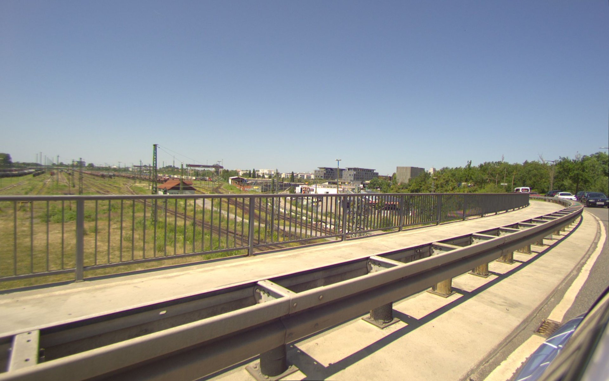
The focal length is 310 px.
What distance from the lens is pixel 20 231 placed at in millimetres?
47267

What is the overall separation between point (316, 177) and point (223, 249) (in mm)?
33927

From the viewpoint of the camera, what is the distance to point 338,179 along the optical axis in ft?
155

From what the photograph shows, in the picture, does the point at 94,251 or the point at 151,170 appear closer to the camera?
the point at 94,251

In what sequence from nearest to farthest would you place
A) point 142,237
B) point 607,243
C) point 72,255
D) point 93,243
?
point 607,243 < point 72,255 < point 93,243 < point 142,237

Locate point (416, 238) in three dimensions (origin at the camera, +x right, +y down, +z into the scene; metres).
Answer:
(2.73, 1.16, 7.36)

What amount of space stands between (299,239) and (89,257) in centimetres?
2799

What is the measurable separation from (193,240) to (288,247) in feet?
43.3

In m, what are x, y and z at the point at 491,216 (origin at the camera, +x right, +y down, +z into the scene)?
(8.21, 1.21, 13.51)

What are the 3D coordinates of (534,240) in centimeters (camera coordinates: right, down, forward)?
(469, 104, 631)

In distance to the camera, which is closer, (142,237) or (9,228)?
(142,237)

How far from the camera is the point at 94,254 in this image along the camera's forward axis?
36.3 meters

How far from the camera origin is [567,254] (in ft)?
21.9

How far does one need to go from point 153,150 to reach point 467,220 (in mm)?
53978

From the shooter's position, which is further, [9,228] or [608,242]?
[9,228]

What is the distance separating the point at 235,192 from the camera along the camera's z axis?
501 centimetres

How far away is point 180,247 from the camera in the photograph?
40.2 m

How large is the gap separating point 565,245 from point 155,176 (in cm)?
5705

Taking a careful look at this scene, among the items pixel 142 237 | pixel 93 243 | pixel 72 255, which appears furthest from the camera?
pixel 142 237

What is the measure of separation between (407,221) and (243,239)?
43.2 meters

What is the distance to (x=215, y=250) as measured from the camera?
1514 inches

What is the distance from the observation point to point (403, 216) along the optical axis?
27.5 ft

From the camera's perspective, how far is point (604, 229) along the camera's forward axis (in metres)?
11.7
